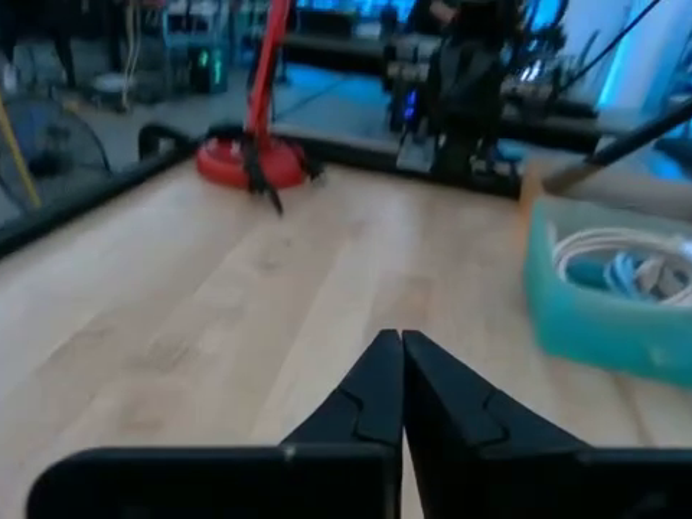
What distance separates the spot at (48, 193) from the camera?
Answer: 203.8 centimeters.
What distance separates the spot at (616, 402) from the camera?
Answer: 31.8 centimeters.
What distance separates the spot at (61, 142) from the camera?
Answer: 197.7 centimeters.
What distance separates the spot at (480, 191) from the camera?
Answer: 67.6 centimeters.
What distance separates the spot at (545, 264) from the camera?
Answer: 37.7 centimeters.
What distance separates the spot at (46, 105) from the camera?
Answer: 192.2 centimeters.
